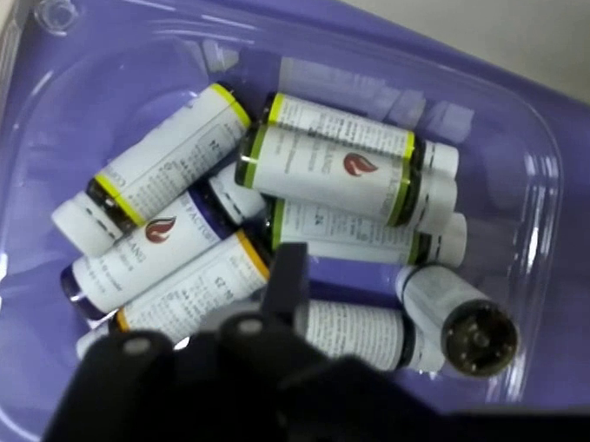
[request] So how far away from us is the spot at pixel (x=252, y=59) in this picture? In inches, please.
[reply] 10.2
[request] How far away from the viewer does the spot at pixel (x=320, y=76) sit? In inches, please.
[reply] 10.1
[request] What is the distance between the camera and the spot at pixel (x=460, y=385)? In inches, please.
[reply] 10.6
[request] Need depth of the spot at pixel (x=215, y=123) from the camera. In inches, please.
[reply] 9.4
[request] What distance is the spot at pixel (x=385, y=366) from the camera at? In inches, please.
[reply] 9.6
[request] Which is at less depth: the spot at pixel (x=513, y=6) or the spot at pixel (x=291, y=184)?
[reply] spot at pixel (x=291, y=184)
[request] Find the distance between the spot at pixel (x=385, y=366) and the spot at pixel (x=252, y=59). In inches, please.
[reply] 5.2
